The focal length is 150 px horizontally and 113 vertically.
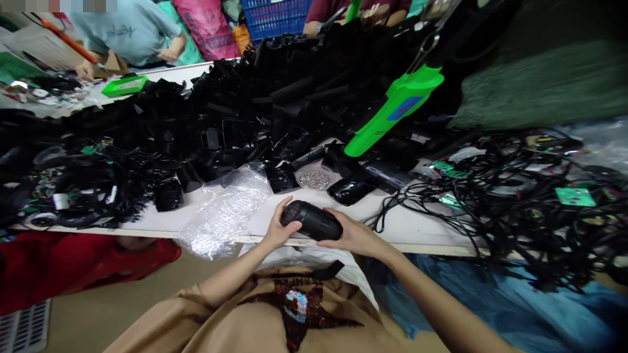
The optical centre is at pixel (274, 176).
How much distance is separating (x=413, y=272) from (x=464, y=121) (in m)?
0.456

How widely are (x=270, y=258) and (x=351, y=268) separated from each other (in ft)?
0.763

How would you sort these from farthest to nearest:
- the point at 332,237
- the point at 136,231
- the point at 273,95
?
the point at 136,231 → the point at 273,95 → the point at 332,237

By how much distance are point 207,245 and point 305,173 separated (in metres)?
0.351

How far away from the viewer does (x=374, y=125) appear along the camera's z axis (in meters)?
0.214

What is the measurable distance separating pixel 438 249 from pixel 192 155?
0.737 metres

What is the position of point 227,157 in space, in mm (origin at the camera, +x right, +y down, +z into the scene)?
(-143, -78, 465)

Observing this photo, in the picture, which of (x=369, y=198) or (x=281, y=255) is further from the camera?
(x=281, y=255)

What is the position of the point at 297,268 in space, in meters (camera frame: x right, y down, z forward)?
(0.054, 0.285, 0.362)

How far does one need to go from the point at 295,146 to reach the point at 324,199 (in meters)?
0.219

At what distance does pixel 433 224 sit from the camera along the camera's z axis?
0.355m

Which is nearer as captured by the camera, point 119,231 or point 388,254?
point 388,254

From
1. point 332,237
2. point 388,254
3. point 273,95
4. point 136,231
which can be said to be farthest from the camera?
point 136,231

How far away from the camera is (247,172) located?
0.419 meters

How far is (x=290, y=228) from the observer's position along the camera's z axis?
0.280 meters

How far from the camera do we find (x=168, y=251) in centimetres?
100.3

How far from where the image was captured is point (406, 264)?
24.4 centimetres

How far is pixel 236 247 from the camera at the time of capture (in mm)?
391

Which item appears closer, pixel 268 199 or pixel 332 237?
pixel 332 237

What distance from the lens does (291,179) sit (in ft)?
1.418

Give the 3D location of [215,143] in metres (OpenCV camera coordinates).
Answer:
(-0.174, -0.127, 0.454)

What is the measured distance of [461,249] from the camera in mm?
315

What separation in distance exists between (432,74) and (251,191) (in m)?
0.403
